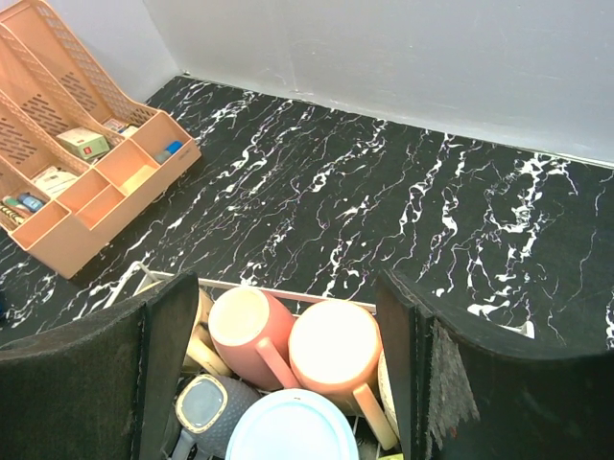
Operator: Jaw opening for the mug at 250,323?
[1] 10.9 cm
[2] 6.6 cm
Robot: [2]
